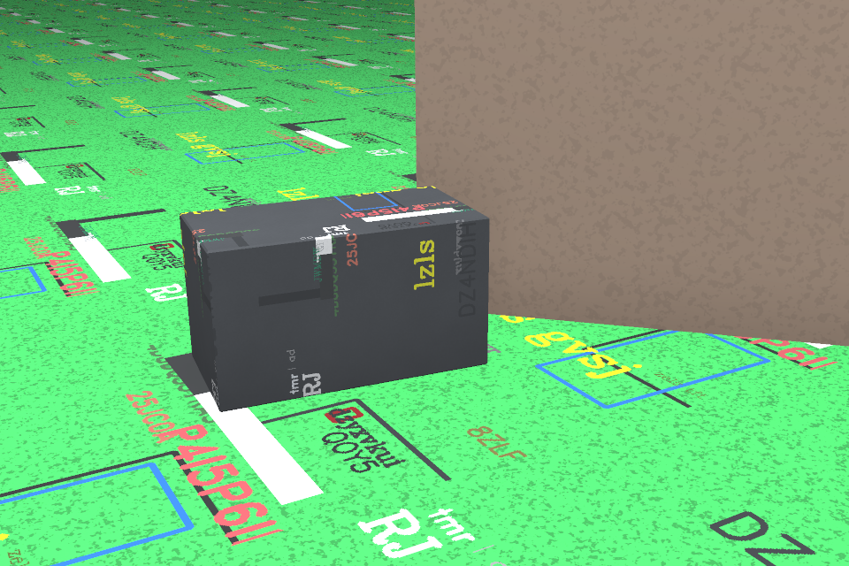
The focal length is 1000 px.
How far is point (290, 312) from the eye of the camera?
420mm

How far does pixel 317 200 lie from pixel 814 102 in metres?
0.23

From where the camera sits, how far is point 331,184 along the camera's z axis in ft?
2.64

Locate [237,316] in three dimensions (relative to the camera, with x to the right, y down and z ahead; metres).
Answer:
(-0.077, 0.014, 0.412)

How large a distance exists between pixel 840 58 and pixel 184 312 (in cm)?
34.7

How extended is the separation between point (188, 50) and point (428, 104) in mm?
1344

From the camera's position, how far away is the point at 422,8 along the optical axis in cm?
48.7

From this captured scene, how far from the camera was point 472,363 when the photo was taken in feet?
1.52

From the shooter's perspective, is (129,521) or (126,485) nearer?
(129,521)

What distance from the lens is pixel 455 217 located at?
0.44 m

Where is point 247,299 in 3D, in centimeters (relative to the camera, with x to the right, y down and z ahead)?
(-7.3, 0.7, 41.1)

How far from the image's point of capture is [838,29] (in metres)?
0.44

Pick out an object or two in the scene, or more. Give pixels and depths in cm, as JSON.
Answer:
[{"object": "box", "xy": [334, 293], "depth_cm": 42.6}]

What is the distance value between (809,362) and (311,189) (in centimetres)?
43.4

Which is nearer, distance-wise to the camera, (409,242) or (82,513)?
(82,513)

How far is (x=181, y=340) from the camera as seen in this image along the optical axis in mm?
499

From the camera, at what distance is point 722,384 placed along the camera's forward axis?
1.461 feet

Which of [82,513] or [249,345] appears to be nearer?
[82,513]
